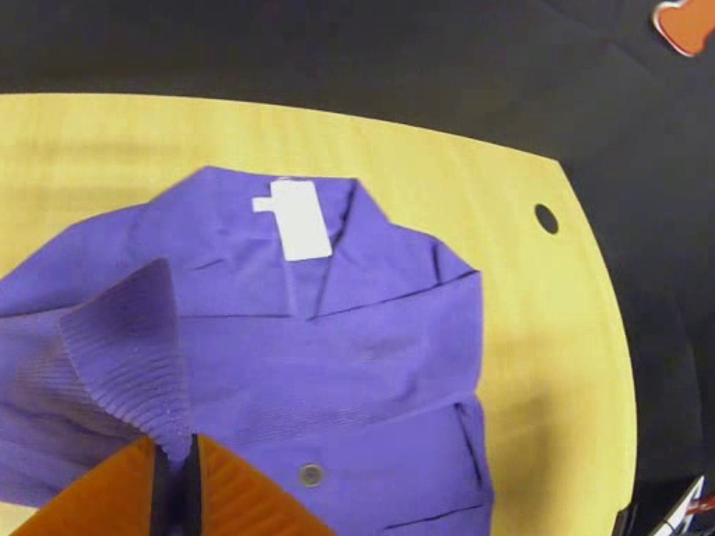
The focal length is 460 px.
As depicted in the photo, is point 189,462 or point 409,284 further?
point 409,284

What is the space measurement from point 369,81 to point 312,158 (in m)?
0.14

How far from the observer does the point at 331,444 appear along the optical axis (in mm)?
377

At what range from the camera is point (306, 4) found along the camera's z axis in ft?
1.22

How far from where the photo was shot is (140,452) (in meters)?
0.12

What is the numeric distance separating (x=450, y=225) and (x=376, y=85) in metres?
0.22

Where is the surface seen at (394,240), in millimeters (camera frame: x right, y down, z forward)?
(45, -35, 528)

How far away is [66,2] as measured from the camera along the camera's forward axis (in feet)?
0.89

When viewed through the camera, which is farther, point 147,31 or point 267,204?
point 267,204

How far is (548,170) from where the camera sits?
803mm

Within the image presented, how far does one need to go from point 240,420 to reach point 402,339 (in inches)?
7.36

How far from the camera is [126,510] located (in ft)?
0.28

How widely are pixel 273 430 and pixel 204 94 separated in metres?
0.45

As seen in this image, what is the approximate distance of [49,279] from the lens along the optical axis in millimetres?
323

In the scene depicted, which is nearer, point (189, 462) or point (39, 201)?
point (189, 462)

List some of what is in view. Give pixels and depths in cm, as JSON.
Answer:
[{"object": "purple ribbed cardigan", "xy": [340, 355], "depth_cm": 41.6}]

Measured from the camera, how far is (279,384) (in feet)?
1.25

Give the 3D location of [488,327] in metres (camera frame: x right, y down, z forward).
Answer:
(0.168, 0.079, 0.540)
